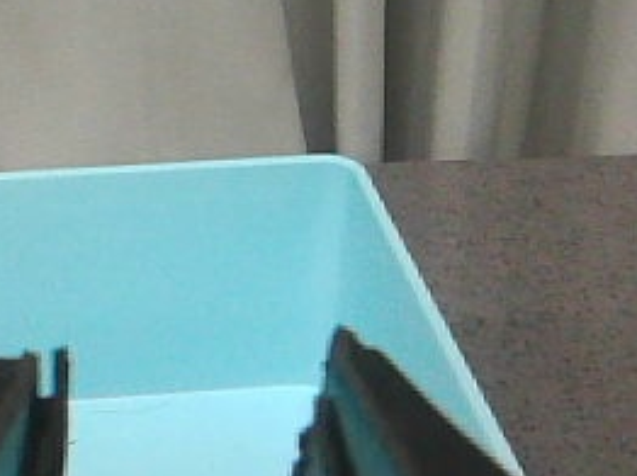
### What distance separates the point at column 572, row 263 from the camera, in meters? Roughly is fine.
0.60 m

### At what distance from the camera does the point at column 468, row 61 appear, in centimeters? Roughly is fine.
66 cm

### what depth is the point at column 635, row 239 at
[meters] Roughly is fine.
0.62 m

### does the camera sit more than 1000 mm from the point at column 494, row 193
no

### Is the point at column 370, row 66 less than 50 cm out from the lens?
no

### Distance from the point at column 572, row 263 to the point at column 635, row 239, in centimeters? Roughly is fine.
4 cm

